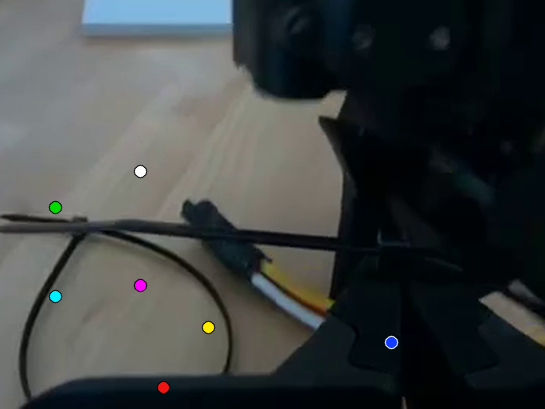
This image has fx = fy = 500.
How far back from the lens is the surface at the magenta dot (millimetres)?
218 mm.
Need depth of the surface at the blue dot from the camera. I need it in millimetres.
65 mm.
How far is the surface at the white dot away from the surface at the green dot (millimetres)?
42 mm.
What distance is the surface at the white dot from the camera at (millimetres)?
266 mm.
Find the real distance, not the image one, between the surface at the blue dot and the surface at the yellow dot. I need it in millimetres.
149 mm.
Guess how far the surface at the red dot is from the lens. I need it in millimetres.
37 mm.
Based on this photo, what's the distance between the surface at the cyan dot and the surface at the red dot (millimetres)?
193 mm.
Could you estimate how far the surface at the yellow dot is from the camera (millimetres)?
205 mm.
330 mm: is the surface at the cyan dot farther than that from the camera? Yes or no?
No.
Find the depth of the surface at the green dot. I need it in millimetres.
246 mm.
